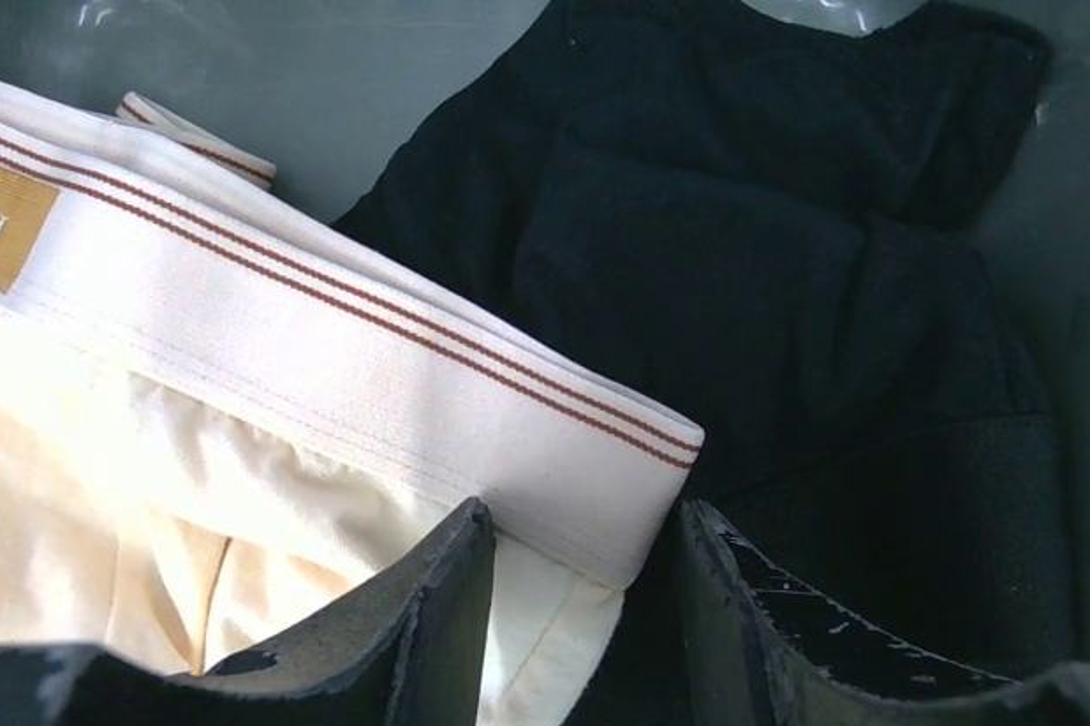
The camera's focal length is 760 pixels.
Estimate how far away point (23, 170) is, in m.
0.157
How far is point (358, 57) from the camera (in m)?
0.188
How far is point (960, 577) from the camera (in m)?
0.117
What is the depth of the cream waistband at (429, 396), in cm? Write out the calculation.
Physical size ≈ 13.6 cm
Edge pixels: (51, 207), (664, 513)
Size in pixels = √((664 - 51)² + (513 - 207)²) = 685 px
Depth = focal length · physical size / size in pixels = 760 · 13.6 / 685 = 15.1 cm
